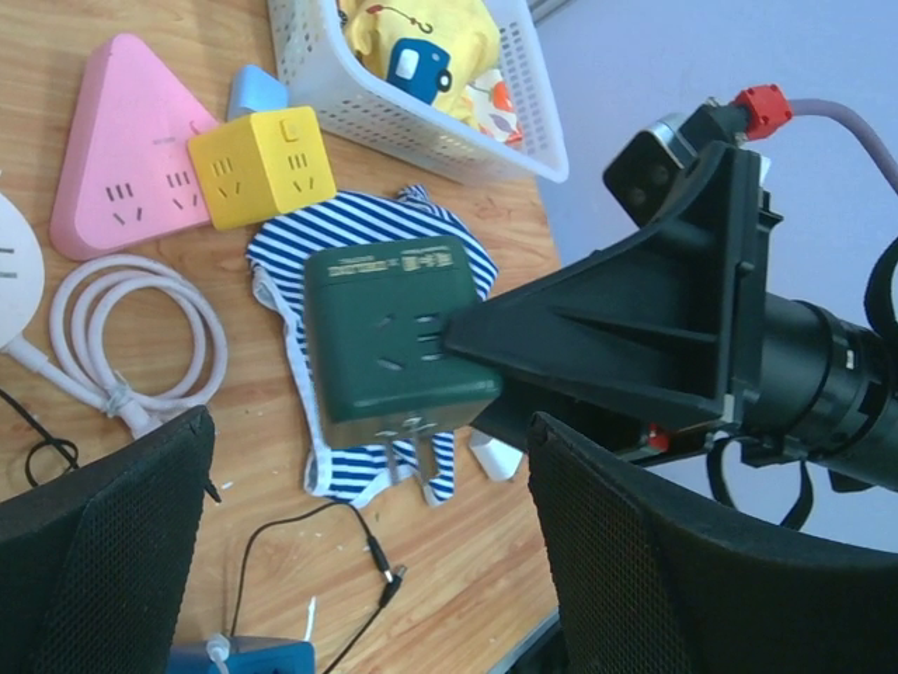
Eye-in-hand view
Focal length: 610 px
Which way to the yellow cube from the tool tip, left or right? left
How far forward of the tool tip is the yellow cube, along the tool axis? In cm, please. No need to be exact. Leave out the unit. 22
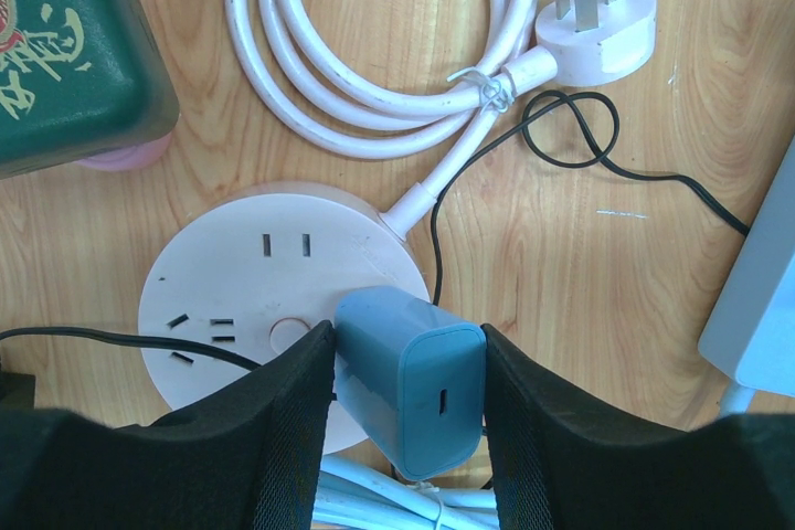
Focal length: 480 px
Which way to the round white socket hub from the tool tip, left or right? left
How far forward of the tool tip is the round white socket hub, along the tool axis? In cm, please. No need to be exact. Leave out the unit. 2
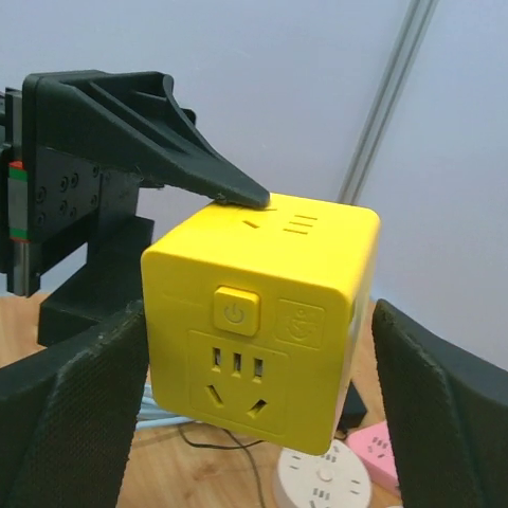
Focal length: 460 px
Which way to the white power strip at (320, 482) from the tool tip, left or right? right
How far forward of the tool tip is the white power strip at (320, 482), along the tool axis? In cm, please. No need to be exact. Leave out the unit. 4
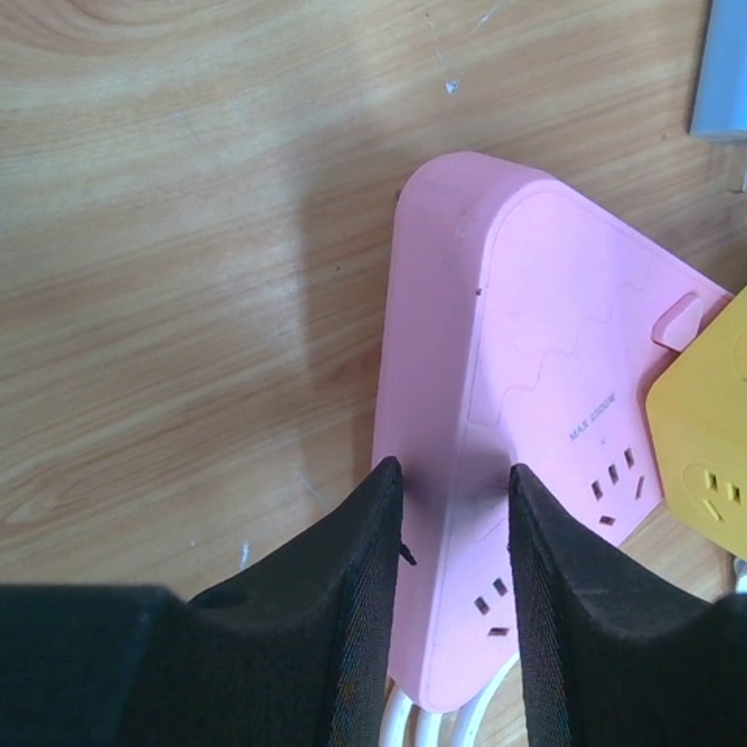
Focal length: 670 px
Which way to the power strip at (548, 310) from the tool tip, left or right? right
